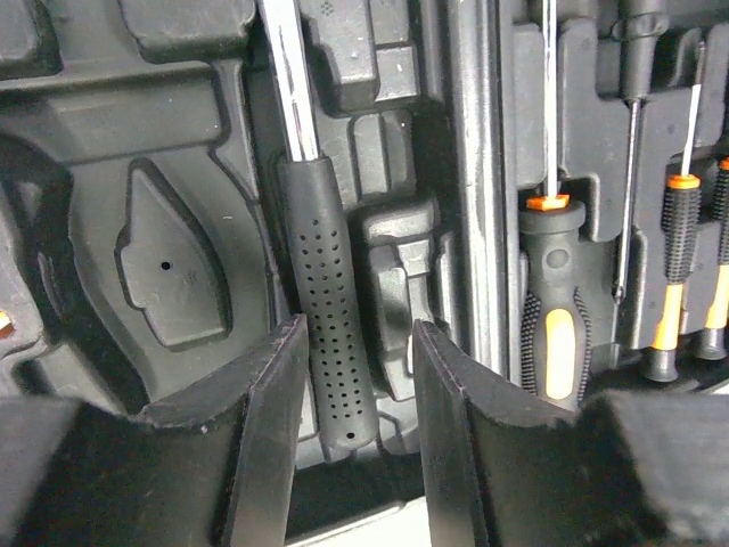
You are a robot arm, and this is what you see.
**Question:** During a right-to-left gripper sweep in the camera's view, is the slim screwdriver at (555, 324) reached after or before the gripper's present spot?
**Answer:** Before

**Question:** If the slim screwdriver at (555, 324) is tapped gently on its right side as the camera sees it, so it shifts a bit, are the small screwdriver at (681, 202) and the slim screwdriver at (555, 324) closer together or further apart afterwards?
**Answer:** Further apart

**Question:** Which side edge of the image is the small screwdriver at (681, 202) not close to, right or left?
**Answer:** Left

